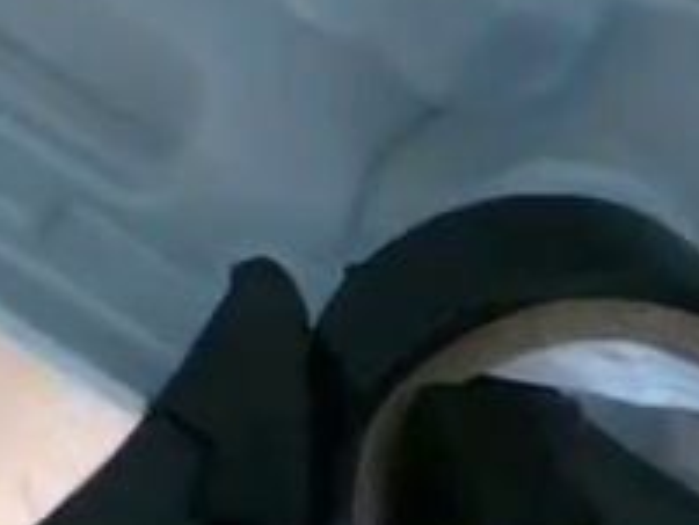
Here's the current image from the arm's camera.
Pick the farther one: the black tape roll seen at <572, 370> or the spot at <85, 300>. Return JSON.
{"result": "spot at <85, 300>"}
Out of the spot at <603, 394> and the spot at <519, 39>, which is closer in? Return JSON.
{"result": "spot at <603, 394>"}
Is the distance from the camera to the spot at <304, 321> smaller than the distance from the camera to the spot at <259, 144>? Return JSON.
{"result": true}
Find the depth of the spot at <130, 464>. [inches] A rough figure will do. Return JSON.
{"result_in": 3}
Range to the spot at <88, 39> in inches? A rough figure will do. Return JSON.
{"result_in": 4}
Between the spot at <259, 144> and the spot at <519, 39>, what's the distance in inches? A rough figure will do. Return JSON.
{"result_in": 1}
